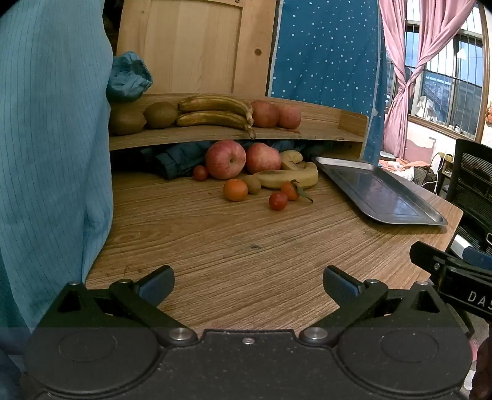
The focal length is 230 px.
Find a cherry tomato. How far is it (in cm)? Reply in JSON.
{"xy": [277, 200], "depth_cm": 29.1}
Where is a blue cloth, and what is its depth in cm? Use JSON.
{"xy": [330, 56], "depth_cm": 53.3}
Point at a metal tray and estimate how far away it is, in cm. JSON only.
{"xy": [374, 190], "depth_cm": 41.4}
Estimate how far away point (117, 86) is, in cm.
29.1
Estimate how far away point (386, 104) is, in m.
2.323
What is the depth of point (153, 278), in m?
0.105
